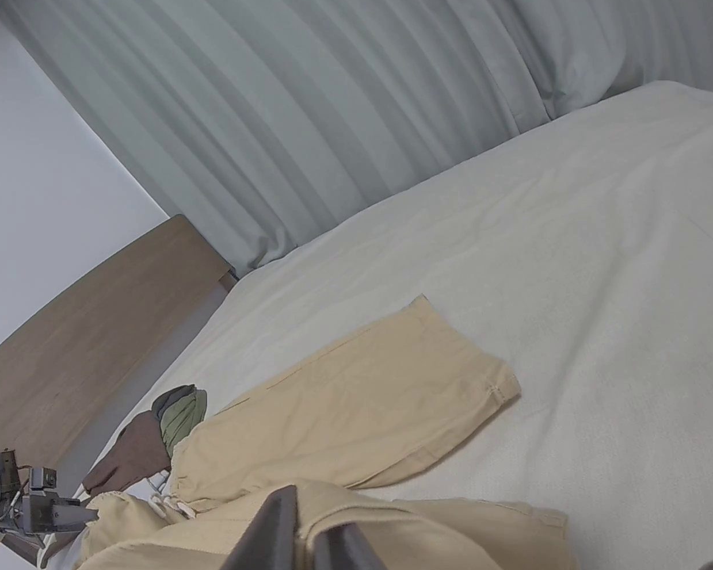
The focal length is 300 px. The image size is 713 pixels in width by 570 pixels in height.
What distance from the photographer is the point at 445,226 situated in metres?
0.61

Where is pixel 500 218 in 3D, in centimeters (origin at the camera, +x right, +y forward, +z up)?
(25.3, 51.0, 11.9)

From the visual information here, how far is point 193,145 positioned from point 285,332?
1.06 metres

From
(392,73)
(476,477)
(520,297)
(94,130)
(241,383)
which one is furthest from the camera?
(94,130)

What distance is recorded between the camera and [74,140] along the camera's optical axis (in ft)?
3.21

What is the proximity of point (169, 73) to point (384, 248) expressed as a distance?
1169mm

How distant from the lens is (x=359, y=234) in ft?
3.03

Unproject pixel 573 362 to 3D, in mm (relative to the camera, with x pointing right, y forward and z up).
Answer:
(185, 222, -56)

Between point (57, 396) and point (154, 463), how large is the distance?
0.62 meters

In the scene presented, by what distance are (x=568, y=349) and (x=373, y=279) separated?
387mm

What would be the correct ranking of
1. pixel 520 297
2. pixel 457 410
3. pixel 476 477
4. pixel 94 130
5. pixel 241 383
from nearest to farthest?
pixel 476 477
pixel 457 410
pixel 520 297
pixel 241 383
pixel 94 130

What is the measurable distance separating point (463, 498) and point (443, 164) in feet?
3.50

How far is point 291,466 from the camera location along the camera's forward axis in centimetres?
22.9

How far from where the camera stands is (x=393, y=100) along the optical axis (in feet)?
3.15

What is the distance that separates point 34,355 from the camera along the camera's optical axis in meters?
0.59

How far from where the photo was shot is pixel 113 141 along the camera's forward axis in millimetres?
1090

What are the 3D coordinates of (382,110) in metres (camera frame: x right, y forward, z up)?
(0.108, 0.995, 0.609)

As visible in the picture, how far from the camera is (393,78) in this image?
0.92 meters

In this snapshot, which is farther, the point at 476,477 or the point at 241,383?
the point at 241,383

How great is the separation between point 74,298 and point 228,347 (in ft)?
2.22

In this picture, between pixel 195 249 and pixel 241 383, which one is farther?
pixel 195 249

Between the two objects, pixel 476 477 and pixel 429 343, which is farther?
pixel 429 343

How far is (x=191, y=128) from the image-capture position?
1109 mm
